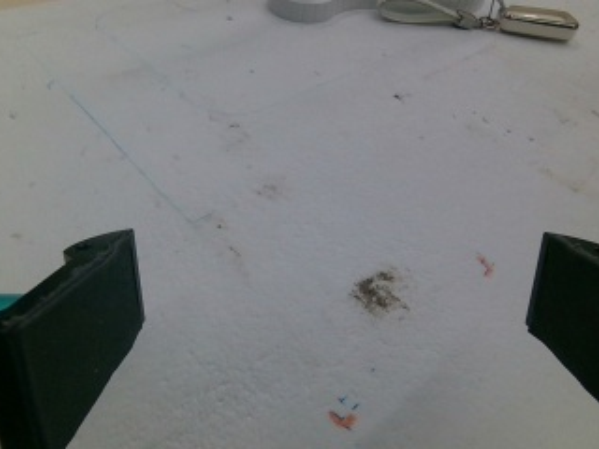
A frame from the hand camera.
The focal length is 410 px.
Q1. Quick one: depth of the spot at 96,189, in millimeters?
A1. 192 mm

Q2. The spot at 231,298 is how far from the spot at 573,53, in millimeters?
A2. 374 mm

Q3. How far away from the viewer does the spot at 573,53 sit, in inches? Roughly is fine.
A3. 14 in

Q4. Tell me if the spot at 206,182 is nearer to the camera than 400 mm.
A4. yes

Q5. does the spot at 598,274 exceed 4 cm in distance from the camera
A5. yes

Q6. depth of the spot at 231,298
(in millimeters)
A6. 163 mm

